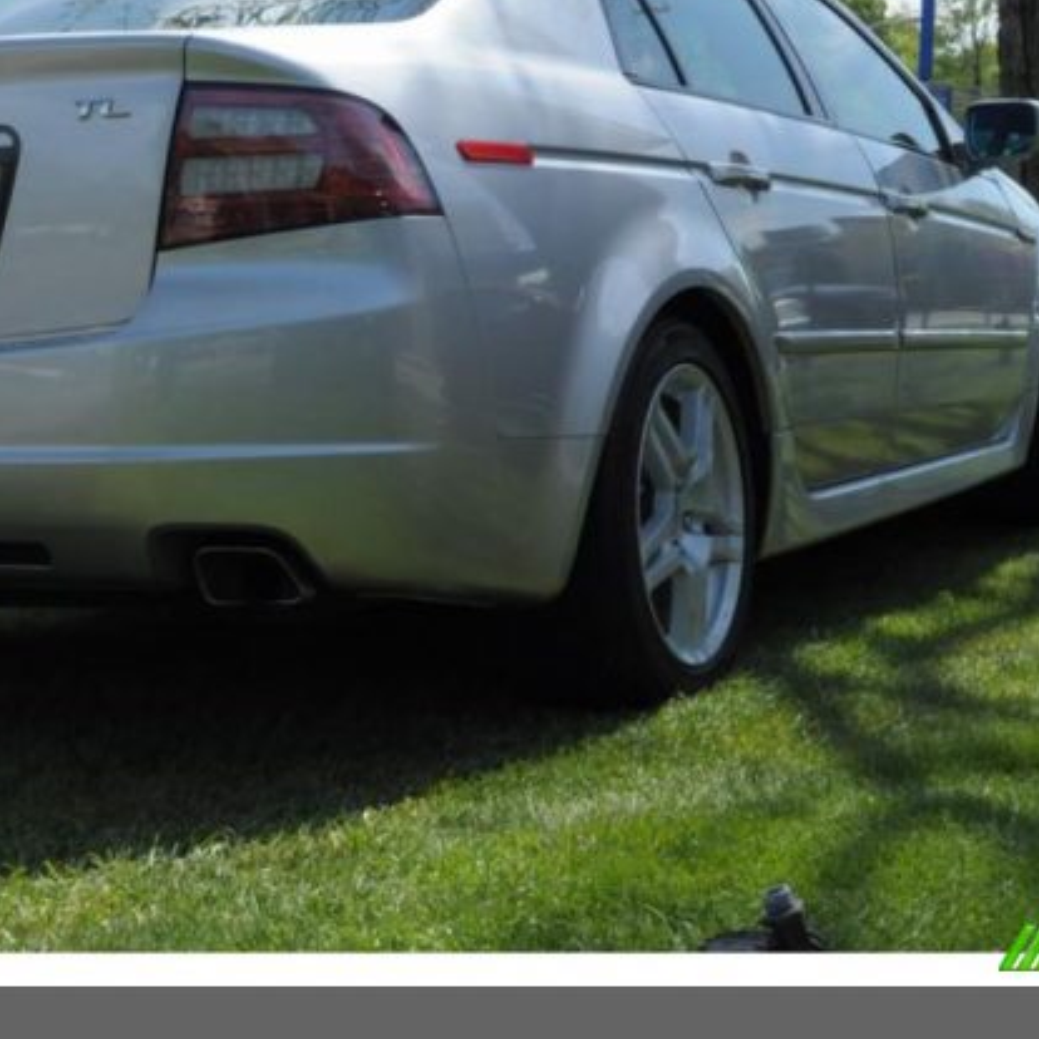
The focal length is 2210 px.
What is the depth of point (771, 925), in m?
2.71
